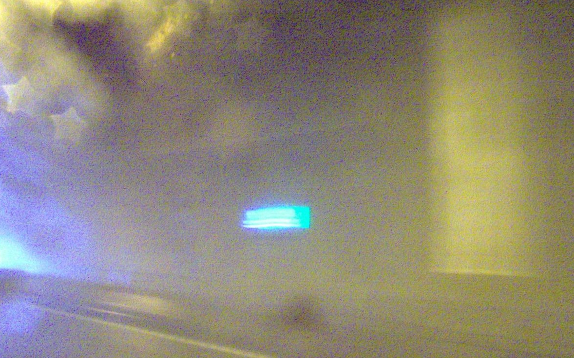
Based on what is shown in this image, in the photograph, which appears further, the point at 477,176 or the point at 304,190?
the point at 304,190

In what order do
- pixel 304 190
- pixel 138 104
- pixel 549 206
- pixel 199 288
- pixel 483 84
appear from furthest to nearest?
pixel 138 104, pixel 199 288, pixel 304 190, pixel 483 84, pixel 549 206

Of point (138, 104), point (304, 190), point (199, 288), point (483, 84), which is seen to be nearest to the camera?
point (483, 84)

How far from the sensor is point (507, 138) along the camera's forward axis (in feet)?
18.7

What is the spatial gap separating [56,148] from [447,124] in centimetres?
860

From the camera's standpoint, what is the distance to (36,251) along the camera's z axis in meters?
11.1

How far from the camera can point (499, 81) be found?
18.8 feet

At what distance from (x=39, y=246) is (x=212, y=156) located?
6.09 metres

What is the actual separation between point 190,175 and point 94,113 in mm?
2917

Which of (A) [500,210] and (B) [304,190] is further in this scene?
(B) [304,190]

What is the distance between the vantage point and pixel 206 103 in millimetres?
8060

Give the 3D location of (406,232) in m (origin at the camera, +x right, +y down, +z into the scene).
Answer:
(1.43, 0.65, 6.16)

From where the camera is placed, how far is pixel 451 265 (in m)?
5.89

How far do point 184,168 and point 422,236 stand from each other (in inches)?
166

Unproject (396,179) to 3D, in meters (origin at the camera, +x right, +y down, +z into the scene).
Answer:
(1.34, 0.02, 6.35)

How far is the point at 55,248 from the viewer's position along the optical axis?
1071 centimetres

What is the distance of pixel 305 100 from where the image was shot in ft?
23.1

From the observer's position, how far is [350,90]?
669 cm

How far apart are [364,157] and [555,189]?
2122 millimetres

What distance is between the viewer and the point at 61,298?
10.4 m

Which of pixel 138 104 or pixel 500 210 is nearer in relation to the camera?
pixel 500 210

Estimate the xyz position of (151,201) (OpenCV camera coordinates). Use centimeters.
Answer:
(-254, 40, 887)

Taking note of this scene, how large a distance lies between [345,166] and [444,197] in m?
1.34
